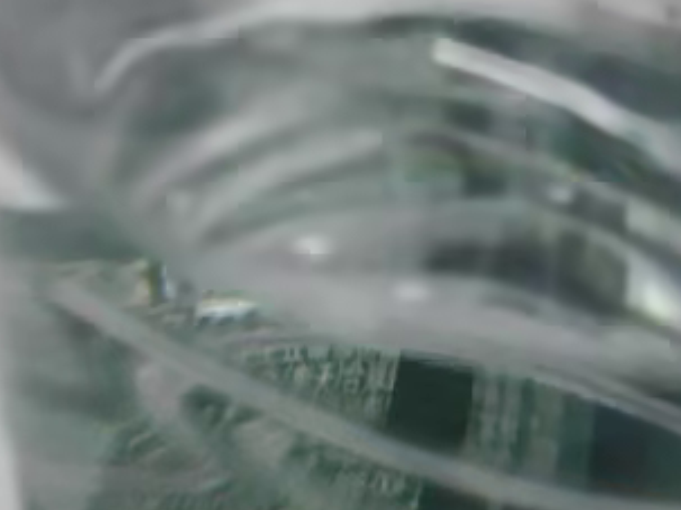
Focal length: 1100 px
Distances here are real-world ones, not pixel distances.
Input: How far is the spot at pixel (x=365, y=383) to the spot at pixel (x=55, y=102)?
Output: 13.3 centimetres
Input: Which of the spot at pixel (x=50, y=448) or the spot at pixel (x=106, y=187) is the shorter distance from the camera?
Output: the spot at pixel (x=50, y=448)
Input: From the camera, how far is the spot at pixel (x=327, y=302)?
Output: 22.9 centimetres
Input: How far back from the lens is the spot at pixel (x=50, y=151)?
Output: 26.7 centimetres
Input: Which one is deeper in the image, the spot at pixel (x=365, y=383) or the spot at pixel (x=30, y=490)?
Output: the spot at pixel (x=365, y=383)
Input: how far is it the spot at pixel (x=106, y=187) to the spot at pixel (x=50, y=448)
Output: 9.0 centimetres
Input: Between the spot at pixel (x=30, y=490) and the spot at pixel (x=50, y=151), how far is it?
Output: 11.5 centimetres
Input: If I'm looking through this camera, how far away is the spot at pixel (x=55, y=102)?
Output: 29.1 centimetres
